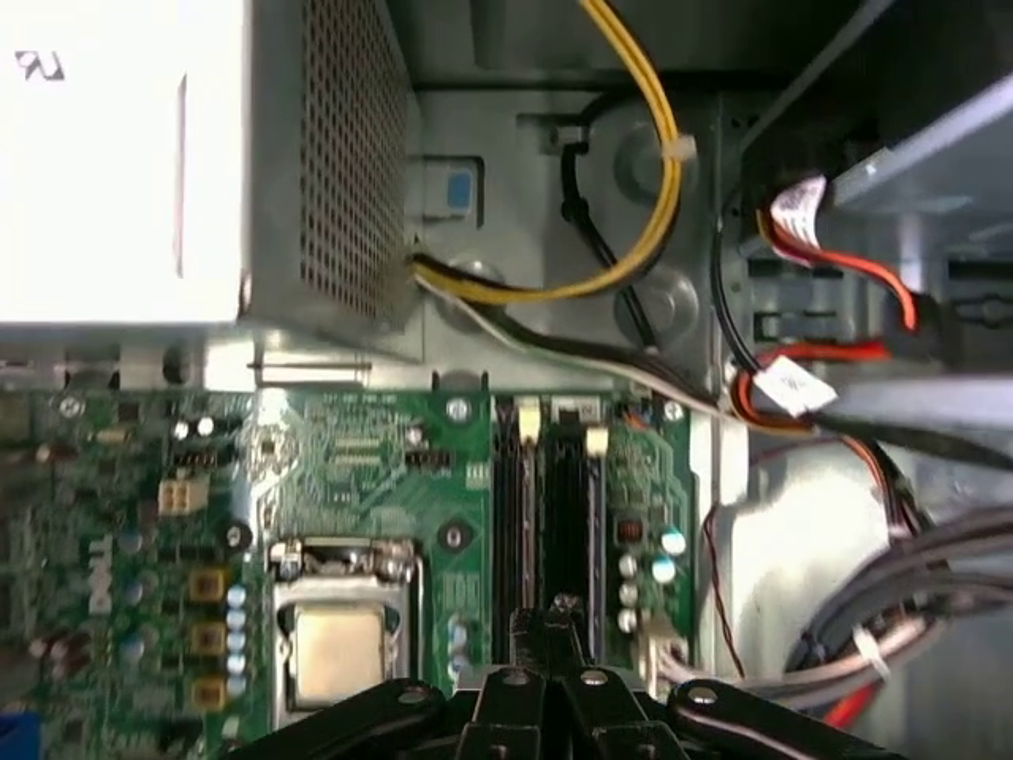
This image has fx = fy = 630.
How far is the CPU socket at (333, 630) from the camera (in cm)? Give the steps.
True size ≈ 4.9 cm
Edge pixels: (274, 632), (421, 629)
Size in the image = √((421 - 274)² + (632 - 629)²) = 147 px
Distance from the camera = focal length × true size / size in the image = 630 × 4.9 / 147 = 21.0 cm
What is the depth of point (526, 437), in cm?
20.1
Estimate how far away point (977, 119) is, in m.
0.108
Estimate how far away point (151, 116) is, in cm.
7.1
